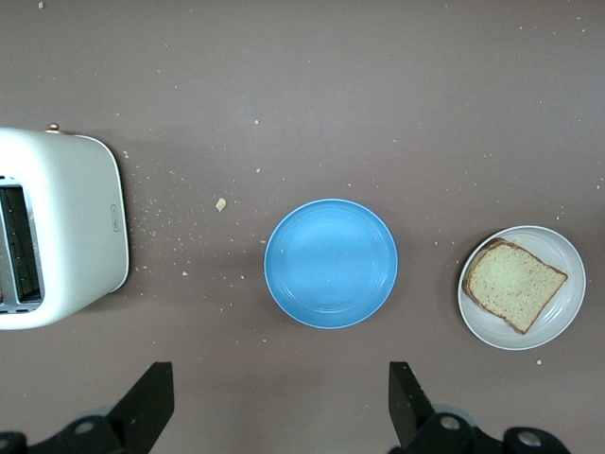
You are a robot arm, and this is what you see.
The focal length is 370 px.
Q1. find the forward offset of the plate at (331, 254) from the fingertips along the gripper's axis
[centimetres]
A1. 39.5 cm

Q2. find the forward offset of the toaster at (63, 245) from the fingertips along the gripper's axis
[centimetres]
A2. 23.7 cm

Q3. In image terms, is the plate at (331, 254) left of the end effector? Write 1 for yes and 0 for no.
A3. 0

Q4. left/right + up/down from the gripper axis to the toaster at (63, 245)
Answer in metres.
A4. 0.255 m to the left / 0.026 m up

